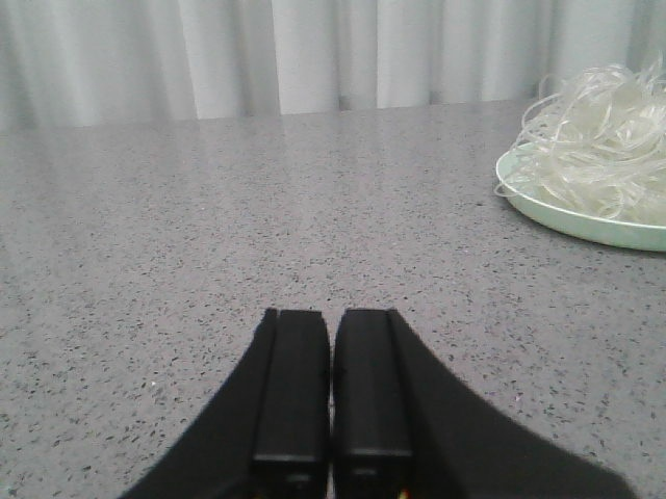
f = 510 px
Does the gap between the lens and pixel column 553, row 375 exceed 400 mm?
no
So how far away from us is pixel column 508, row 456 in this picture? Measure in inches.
2.5 in
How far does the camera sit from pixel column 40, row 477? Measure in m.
0.186 m
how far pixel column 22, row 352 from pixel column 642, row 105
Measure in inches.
15.0 in
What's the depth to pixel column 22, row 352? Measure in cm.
25.5 cm
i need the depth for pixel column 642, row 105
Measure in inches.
12.7 in
